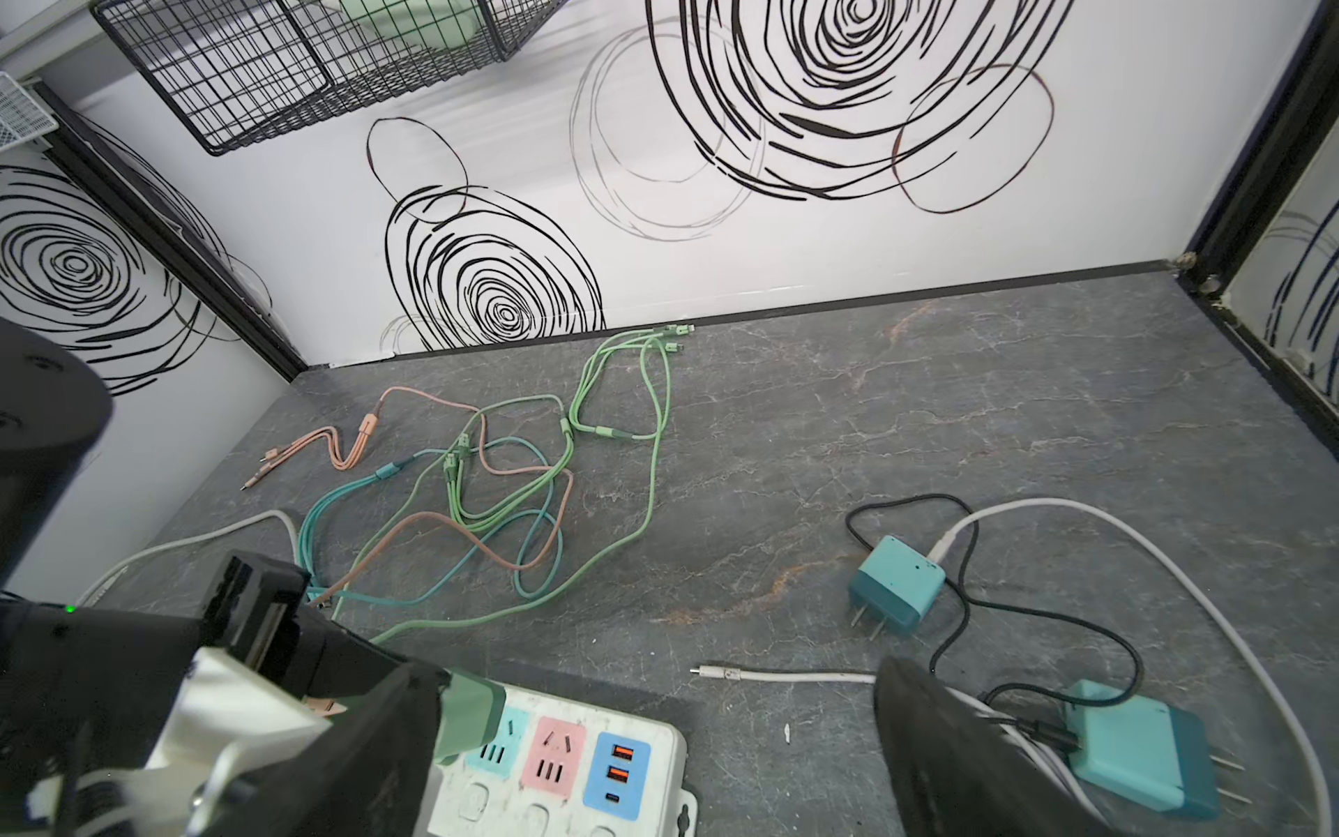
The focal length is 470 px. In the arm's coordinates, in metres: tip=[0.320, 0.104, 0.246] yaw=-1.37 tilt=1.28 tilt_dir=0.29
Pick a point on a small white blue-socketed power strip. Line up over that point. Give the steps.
Small white blue-socketed power strip: pixel (579, 771)
Where the gripper would land: (775, 834)
Gap right in the image ≈ -0.104 m
Gap up in the image ≈ 0.028 m
Image right, in the arm's axes = (cos(yaw), sin(yaw)) = (cos(-1.37), sin(-1.37)) = (0.199, -0.980)
Image up, in the arm's axes = (-sin(yaw), cos(yaw)) = (0.980, 0.199)
Move = gap right × image right + gap up × image up = -0.104 × (0.199, -0.980) + 0.028 × (0.980, 0.199) = (0.007, 0.107) m
Goal = tip + move = (0.320, 0.104) + (0.007, 0.107) = (0.327, 0.211) m
Distance to move = √(0.007² + 0.107²) = 0.107 m
Already lined up (within 0.02 m)? 0.107 ≥ 0.02, so no
